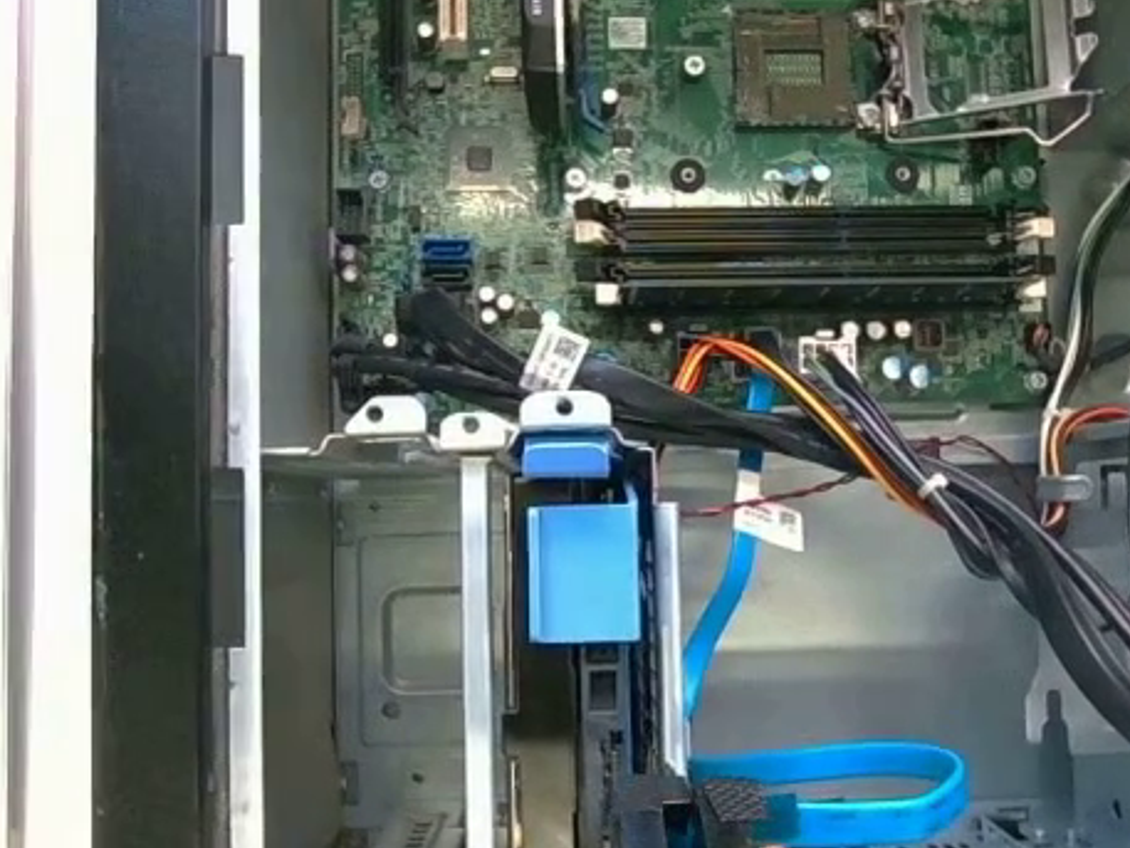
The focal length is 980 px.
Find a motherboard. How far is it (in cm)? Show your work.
Pixel: (614, 112)
Endpoints: (335, 126), (1010, 126)
Apparent size = 1010 - 335 = 675 px
Actual size ≈ 23.0 cm
Distance = focal length × actual size / apparent size = 980 × 23.0 / 675 = 33.4 cm
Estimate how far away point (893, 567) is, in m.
0.350
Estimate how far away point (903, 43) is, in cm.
33.8
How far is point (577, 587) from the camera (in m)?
0.187
